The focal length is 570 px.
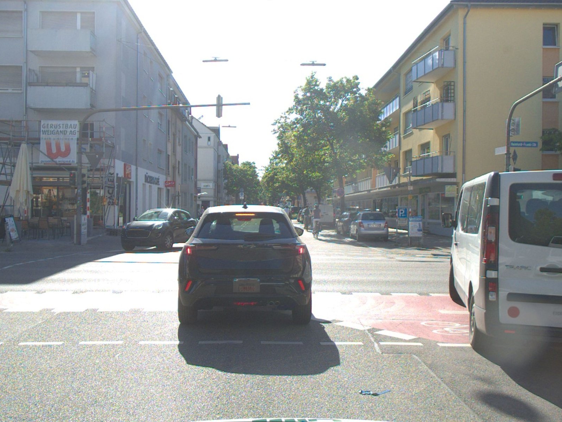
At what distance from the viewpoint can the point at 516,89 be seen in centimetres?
3117

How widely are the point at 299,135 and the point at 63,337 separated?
3342 centimetres

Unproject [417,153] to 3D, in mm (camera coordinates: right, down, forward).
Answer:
(9332, -3719, 38914)

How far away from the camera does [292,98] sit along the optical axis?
130 ft

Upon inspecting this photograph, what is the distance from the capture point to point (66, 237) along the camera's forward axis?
2598 cm

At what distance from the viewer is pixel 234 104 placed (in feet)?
77.4

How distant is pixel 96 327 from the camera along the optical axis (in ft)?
24.3

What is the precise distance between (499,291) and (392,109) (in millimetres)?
41767

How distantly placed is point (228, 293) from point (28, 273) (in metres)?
7.80

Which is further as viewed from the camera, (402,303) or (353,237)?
(353,237)

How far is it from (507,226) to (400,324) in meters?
2.55

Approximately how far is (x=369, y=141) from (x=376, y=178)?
15293mm

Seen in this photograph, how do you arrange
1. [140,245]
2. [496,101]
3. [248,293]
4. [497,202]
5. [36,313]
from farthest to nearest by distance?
1. [496,101]
2. [140,245]
3. [36,313]
4. [248,293]
5. [497,202]

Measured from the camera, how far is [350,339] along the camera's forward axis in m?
6.91

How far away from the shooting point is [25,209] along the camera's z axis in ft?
89.0

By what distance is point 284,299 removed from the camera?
7.01 m

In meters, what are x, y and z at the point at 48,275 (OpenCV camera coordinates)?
(-5.21, 1.39, 12.62)

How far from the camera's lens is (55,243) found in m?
23.4

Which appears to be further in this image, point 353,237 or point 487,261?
point 353,237

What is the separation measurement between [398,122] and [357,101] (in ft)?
35.0

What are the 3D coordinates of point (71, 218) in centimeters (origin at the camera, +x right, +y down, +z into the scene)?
(-1042, 35, 2800)

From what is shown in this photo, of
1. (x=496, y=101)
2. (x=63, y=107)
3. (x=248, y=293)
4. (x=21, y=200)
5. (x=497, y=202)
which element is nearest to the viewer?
(x=497, y=202)

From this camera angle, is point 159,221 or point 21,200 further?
point 21,200
